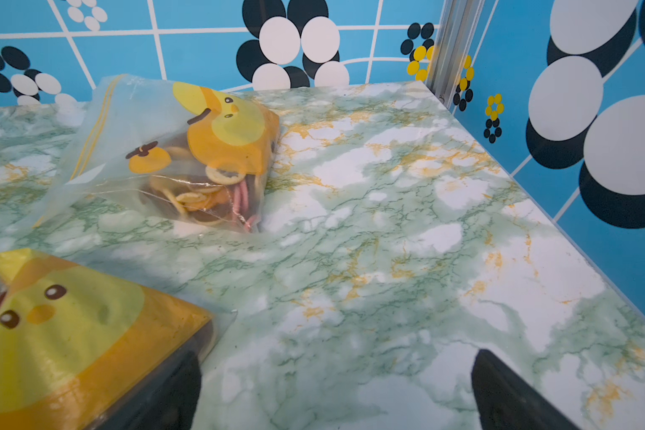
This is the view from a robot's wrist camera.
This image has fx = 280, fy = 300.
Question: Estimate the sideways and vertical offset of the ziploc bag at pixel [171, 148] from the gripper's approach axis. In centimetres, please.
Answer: left 12.8, up 2.6

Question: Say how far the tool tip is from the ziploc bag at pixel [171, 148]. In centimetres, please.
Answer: 20.4

